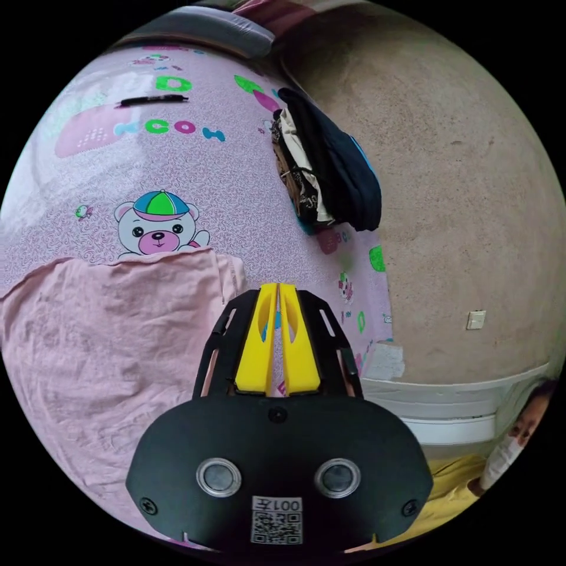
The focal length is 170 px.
direct distance the spot at pixel [207, 216]–the spot at pixel [181, 307] (centimeters) = 14
the spot at pixel [230, 152] → the spot at pixel [152, 288] length (centimeters) = 30
the spot at pixel [230, 152] compared to the spot at pixel [207, 216], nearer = spot at pixel [207, 216]
camera range to the spot at pixel [181, 307] (centimeters) = 18
the spot at pixel [157, 214] depth (from camera) (centimeters) = 17
the spot at pixel [201, 242] depth (centimeters) = 21
